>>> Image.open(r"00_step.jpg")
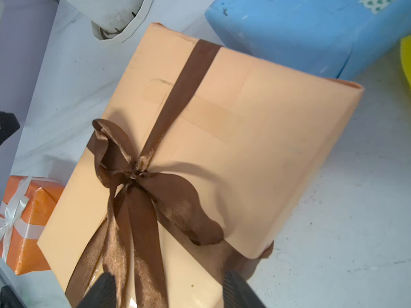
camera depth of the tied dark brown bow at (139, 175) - 15.1 cm
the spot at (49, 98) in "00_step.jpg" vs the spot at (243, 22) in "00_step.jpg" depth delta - 27.7 cm
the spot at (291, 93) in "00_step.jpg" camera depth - 13.6 cm
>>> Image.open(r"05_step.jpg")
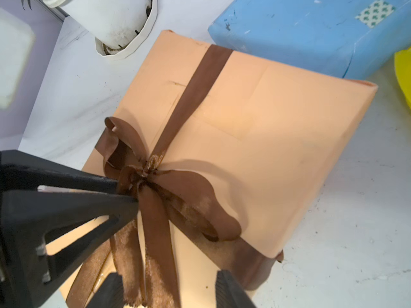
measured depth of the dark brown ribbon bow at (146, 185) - 14.7 cm
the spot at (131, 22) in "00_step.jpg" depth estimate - 38.7 cm
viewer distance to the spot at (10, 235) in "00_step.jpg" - 30.6 cm
